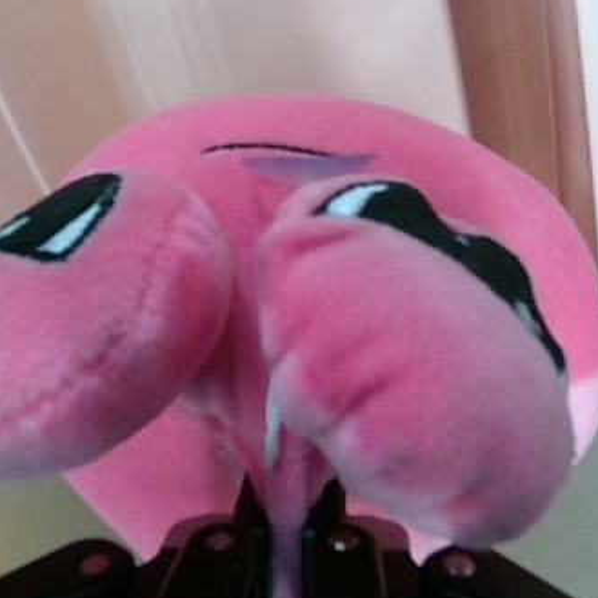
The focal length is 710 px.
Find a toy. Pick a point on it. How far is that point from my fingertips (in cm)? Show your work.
Where the fingertips would meet: pixel (303, 491), depth ≈ 16.4 cm
Toy: pixel (295, 291), depth ≈ 10.4 cm
Ahead = object depth − fingertip depth = 10.4 − 16.4 = -6.0 cm
Right of the fingertips ≈ 0.3 cm
Down from the fingertips ≈ -5.1 cm
Distance = √(ahead² + right² + down²) = √((-6.0)² + 0.3² + (-5.1)²) = 7.9 cm
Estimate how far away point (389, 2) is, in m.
0.35
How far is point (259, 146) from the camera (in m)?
0.15
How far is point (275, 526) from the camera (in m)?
0.13
